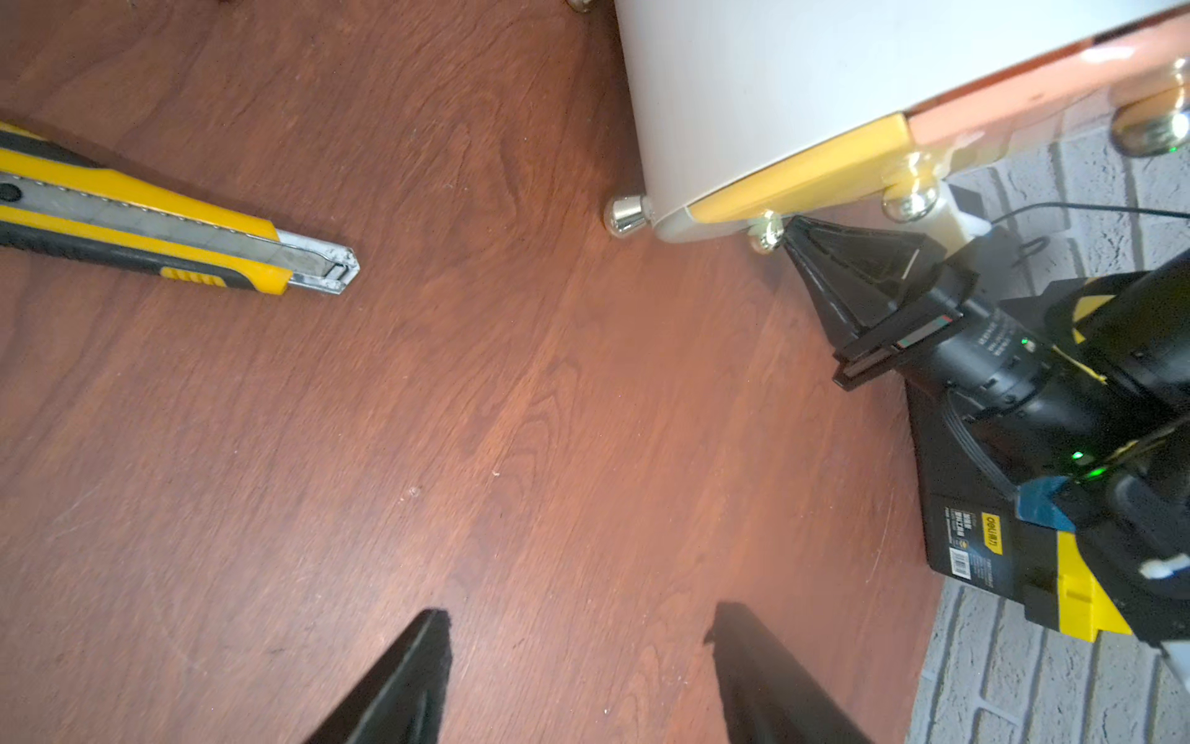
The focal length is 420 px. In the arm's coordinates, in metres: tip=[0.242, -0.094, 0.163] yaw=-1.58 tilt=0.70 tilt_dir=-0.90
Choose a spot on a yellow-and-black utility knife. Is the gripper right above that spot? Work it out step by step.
Yellow-and-black utility knife: pixel (121, 234)
Where the gripper would land: (430, 469)
Gap right in the picture ≈ -0.106 m
Gap up in the picture ≈ 0.097 m
Picture right, in the arm's axes = (cos(yaw), sin(yaw)) = (cos(-1.58), sin(-1.58)) = (-0.009, -1.000)
Picture up, in the arm's axes = (-sin(yaw), cos(yaw)) = (1.000, -0.009)
Move = gap right × picture right + gap up × picture up = -0.106 × (-0.009, -1.000) + 0.097 × (1.000, -0.009) = (0.098, 0.105) m
Target = tip + move = (0.242, -0.094) + (0.098, 0.105) = (0.340, 0.011) m
Length of the move = √(0.098² + 0.105²) = 0.144 m
Lined up (within 0.02 m)? 0.144 ≥ 0.02, so no
